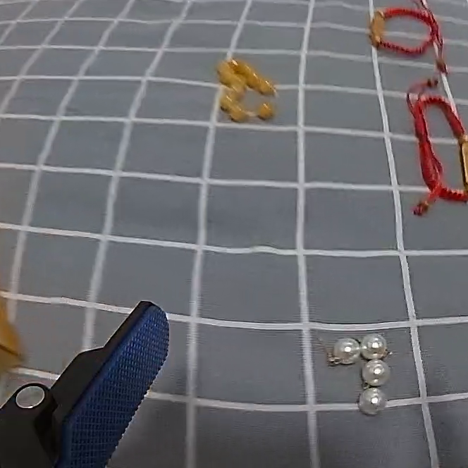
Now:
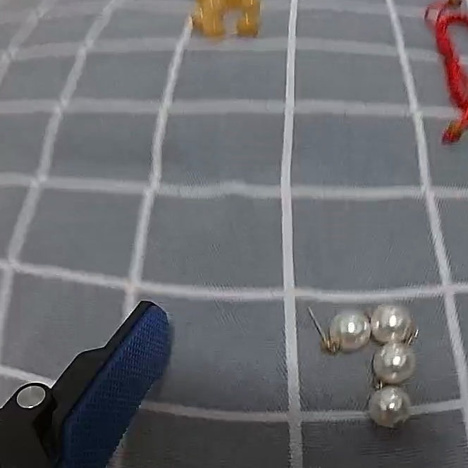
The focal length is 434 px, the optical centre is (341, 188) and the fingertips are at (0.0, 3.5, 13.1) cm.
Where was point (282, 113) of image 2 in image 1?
[296, 188]
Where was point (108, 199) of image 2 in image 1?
[166, 252]
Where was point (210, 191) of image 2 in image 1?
[245, 249]
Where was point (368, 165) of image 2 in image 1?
[359, 232]
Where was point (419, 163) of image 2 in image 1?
[396, 231]
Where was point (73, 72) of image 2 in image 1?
[122, 143]
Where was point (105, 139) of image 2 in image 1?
[159, 206]
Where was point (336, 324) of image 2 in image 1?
[337, 346]
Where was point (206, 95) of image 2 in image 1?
[237, 174]
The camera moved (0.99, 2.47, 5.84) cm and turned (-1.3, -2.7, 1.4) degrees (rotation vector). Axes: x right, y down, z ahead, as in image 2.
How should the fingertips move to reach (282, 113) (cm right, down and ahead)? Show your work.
Match in image 1: (296, 188)
Lens distortion: small
Without the rotation = (296, 188) rotated by (1.3, 2.7, -1.4) degrees = (316, 179)
Parallax in y = 179 - 113 = 66 px
Pixels from centre = 179 - 188 = -9 px
Depth = (focal length * move down - pixels from centre * move ahead) / parallax = (434 * 2.47 - (-9) * 5.84) / 66 = (1071.98 - (-52.56)) / 66 = 1124.54 / 66 = 17.0 cm
Right of the camera = (x - centre x) * depth / focal length = (282 - 341) * 17.0 / 434 = -2.3 cm
Down from the camera = (y - centre y) * depth / focal length = (113 - 188) * 17.0 / 434 = -2.9 cm
From the fingertips = (right, down, depth) - fingertips = (-2.3, -2.9, 17.0) - (0.0, 3.5, 13.1) = (-2.3, -6.4, 3.9) cm
Between the fingers? no
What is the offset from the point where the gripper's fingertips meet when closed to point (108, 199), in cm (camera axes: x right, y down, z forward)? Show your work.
Match in image 1: (166, 252)
Lens distortion: too large to triangulate
Estimated depth ≈ 13.7 cm
Right of the camera ≈ -8.2 cm
Down from the camera ≈ 0.4 cm
From the fingertips = (right, down, depth) - fingertips = (-8.2, 0.4, 13.7) - (0.0, 3.5, 13.1) = (-8.2, -3.1, 0.6) cm
Between the fingers? no
